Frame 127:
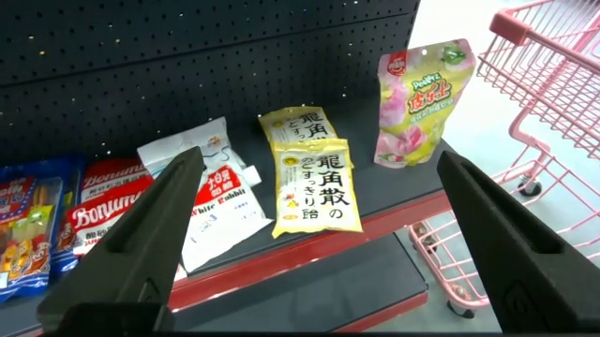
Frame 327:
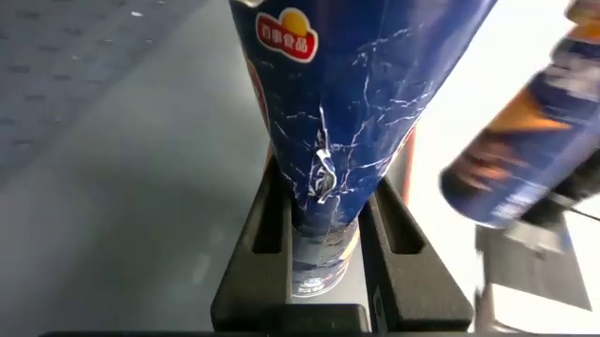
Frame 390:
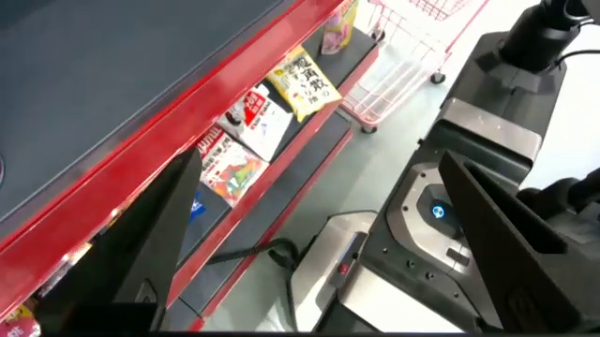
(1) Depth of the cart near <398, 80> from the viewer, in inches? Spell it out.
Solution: sixty-two inches
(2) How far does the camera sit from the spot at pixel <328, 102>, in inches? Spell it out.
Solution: twenty-nine inches
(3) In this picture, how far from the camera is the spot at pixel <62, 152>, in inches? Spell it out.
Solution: eight inches
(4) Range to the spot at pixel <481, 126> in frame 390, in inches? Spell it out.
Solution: eighteen inches
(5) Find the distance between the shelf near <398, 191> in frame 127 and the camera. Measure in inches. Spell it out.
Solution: twenty inches
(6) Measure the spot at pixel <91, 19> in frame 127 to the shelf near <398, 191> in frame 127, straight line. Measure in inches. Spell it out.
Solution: twenty inches
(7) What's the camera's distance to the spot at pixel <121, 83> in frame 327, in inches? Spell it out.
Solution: twelve inches
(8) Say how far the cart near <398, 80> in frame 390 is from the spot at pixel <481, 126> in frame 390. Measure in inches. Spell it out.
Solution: forty-nine inches
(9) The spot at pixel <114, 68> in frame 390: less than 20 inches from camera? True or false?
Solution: true
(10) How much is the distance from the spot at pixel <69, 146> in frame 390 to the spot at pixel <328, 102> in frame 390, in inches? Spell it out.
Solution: twenty-four inches
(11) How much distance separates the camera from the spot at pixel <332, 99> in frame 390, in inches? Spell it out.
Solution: twenty-nine inches
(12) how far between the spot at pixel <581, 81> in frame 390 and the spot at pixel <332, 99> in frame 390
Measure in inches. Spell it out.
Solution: sixty-nine inches
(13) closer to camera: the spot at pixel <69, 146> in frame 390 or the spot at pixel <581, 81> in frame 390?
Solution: the spot at pixel <69, 146> in frame 390
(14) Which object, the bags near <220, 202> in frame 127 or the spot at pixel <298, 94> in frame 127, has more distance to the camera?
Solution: the spot at pixel <298, 94> in frame 127
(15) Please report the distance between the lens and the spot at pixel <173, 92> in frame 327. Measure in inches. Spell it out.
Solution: twelve inches
